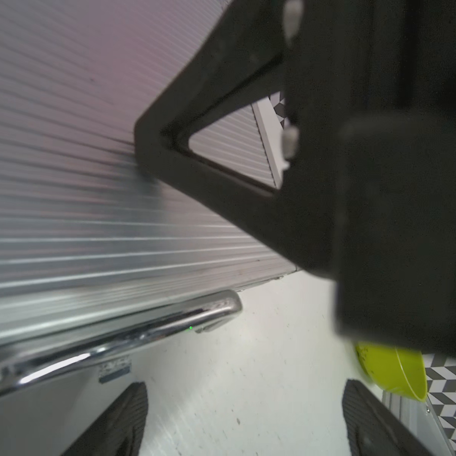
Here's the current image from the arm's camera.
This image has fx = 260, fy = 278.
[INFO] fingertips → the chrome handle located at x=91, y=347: 1.9 inches.
